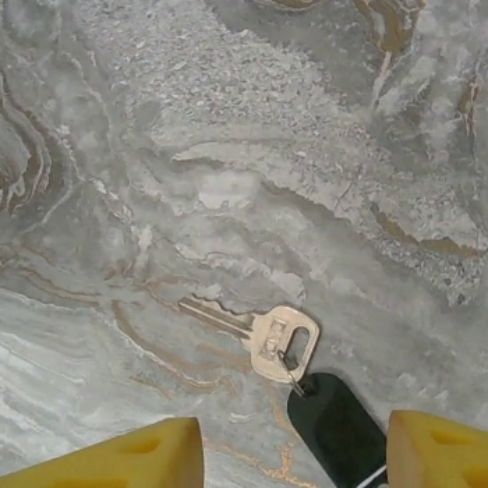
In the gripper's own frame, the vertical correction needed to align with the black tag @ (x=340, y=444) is 6.1 cm down.
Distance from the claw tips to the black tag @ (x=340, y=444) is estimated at 8.6 cm.
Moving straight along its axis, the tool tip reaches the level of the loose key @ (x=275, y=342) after 8.4 cm.
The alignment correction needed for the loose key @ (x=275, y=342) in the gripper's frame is 0.5 cm to the left and 4.1 cm down.
